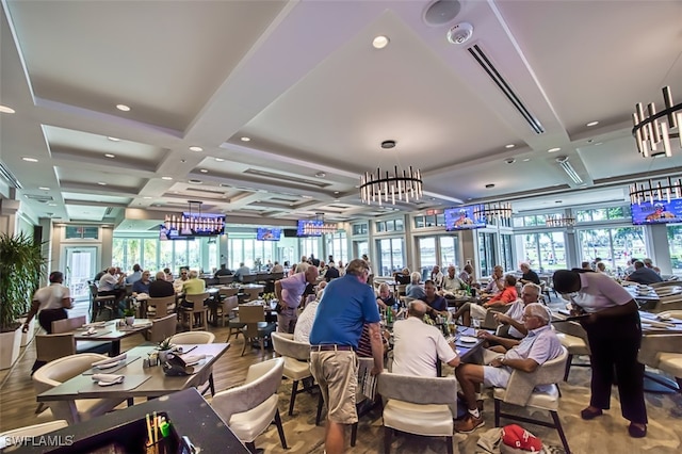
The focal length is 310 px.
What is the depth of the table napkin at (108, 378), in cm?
231.6
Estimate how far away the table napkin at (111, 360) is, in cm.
269.7
